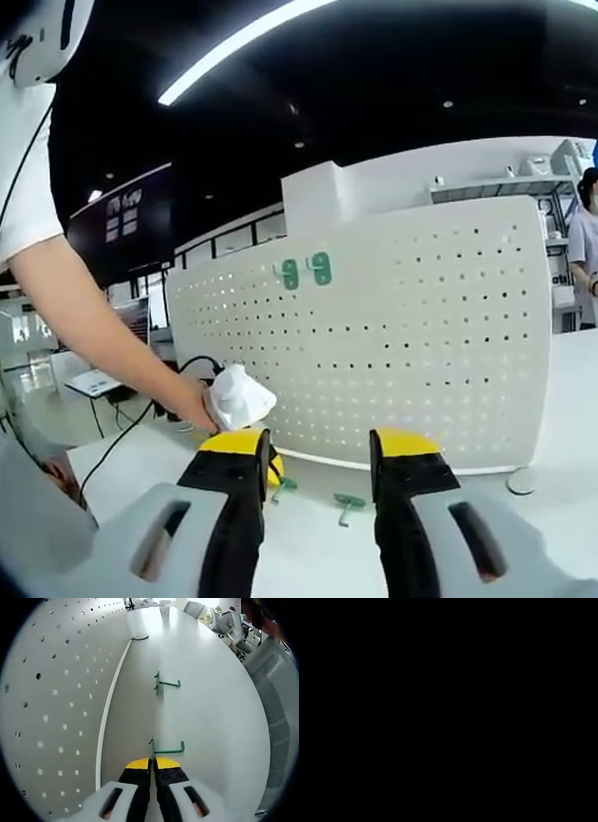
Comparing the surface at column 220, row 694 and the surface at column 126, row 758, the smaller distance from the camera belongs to the surface at column 126, row 758.
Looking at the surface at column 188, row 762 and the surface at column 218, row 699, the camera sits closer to the surface at column 188, row 762.
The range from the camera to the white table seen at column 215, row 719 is 13 centimeters.
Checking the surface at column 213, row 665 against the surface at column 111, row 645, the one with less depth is the surface at column 111, row 645.
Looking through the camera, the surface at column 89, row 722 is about 11 centimeters away.
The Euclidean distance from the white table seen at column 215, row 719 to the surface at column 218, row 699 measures 4 centimeters.
